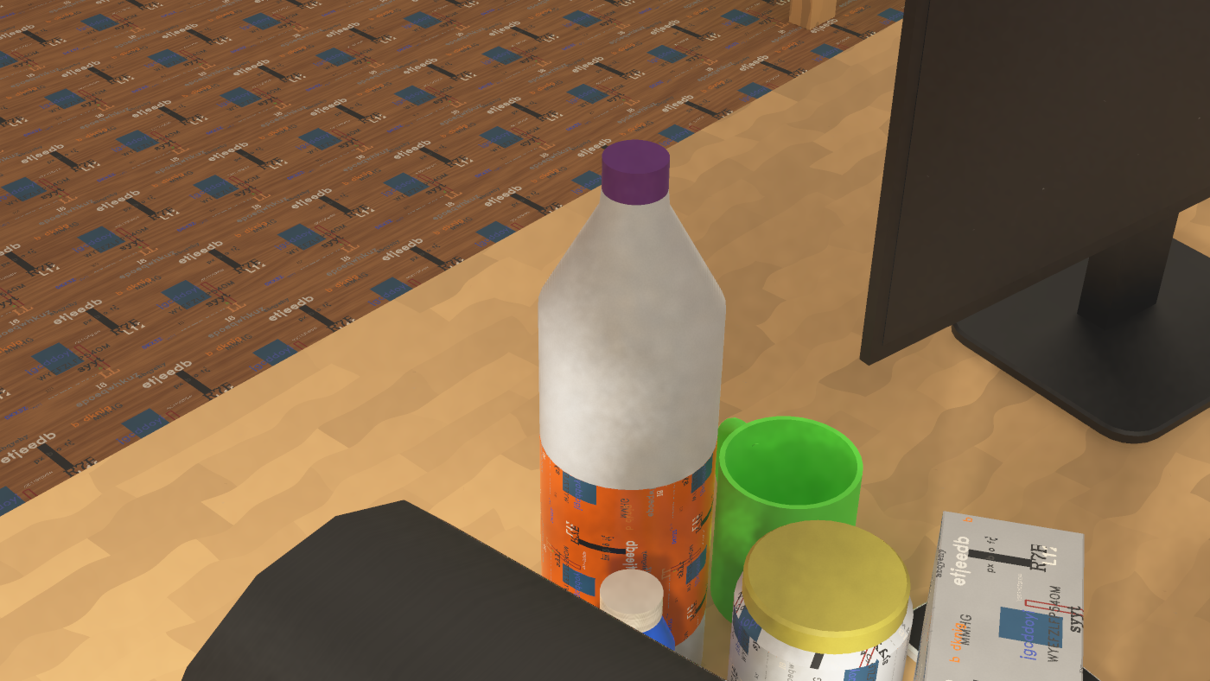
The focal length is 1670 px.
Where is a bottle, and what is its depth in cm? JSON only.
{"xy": [631, 397], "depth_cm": 76.0}
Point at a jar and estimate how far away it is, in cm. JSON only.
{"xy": [820, 607], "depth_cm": 78.3}
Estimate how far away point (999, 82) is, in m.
0.91
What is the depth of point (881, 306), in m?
0.95
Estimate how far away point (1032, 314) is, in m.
1.17
